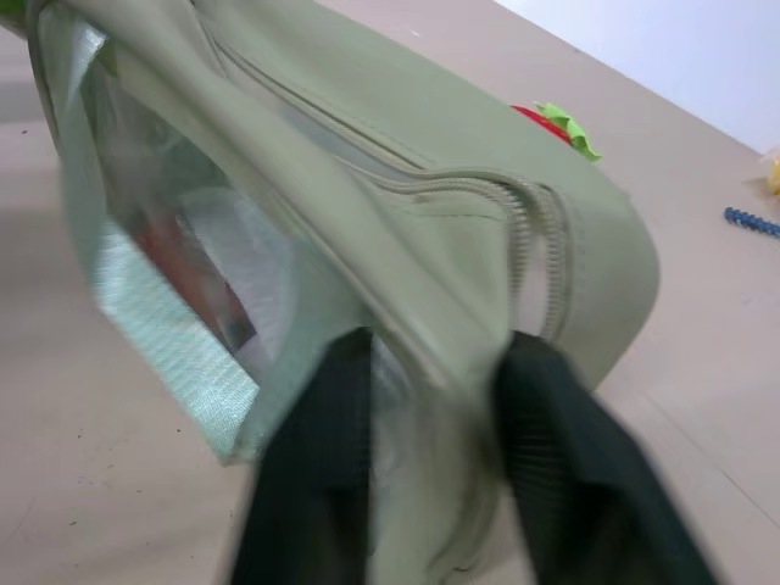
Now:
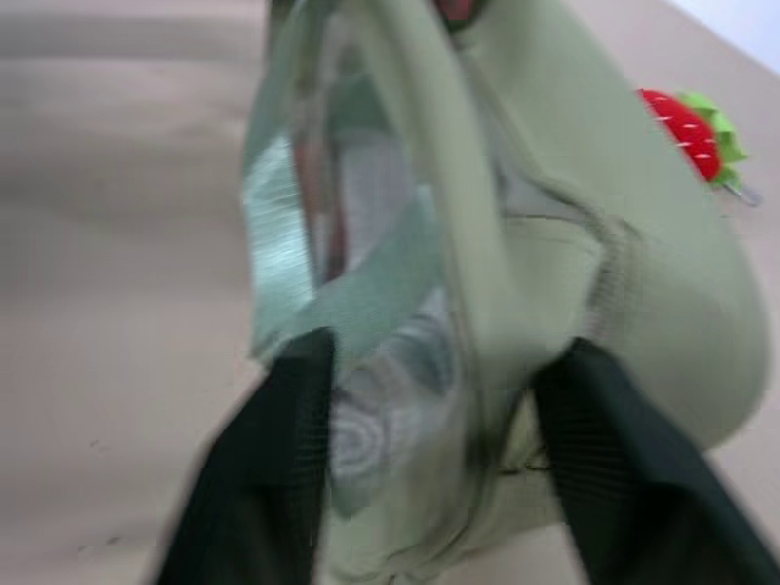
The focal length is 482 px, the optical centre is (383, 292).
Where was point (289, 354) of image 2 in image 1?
on the gripper
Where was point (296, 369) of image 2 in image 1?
on the gripper
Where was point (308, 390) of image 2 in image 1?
on the gripper
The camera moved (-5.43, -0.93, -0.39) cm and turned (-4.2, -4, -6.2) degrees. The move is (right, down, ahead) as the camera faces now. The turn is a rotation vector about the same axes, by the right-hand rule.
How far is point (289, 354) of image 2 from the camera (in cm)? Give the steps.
Same point in image 1: it moves with the camera, so can't triangulate
Depth ≈ 8.4 cm
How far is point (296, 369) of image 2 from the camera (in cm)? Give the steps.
Same point in image 1: it moves with the camera, so can't triangulate
Depth ≈ 7.8 cm
